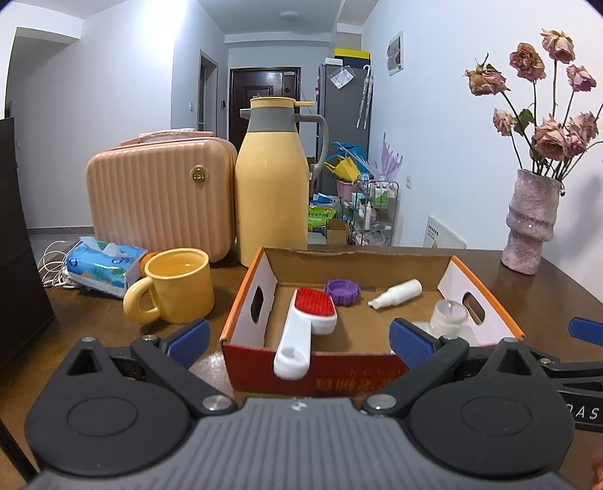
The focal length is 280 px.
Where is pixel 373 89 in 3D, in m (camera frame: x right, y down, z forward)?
(0.758, -1.689, 2.516)

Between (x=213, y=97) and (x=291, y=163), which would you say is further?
(x=213, y=97)

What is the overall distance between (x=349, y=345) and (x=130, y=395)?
1.032 ft

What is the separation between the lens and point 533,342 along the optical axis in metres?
0.311

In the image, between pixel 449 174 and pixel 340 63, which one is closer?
pixel 449 174

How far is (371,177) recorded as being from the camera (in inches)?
89.19

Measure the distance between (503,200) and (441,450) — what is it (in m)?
1.131

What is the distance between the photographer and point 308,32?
3.376 meters

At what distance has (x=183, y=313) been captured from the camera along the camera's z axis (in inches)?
14.08

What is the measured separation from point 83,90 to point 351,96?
2.964m

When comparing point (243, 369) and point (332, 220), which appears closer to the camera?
point (243, 369)

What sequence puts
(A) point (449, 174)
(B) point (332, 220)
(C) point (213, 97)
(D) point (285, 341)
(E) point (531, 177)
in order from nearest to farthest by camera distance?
(D) point (285, 341) → (E) point (531, 177) → (A) point (449, 174) → (B) point (332, 220) → (C) point (213, 97)

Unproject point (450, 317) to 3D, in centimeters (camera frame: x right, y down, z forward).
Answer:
(16.9, 7.4, 28.1)

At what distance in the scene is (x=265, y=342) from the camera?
0.340 metres

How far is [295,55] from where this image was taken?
3.715 metres

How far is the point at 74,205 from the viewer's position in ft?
8.163

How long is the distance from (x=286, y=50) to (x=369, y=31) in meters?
1.775

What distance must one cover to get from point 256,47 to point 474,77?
4.587 m

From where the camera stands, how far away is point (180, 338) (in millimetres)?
108

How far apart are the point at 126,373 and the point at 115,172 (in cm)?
47.9

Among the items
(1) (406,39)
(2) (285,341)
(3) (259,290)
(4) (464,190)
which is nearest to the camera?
(2) (285,341)

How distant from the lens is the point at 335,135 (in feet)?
9.140

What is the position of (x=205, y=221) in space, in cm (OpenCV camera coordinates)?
(-16.7, -5.3, 47.4)
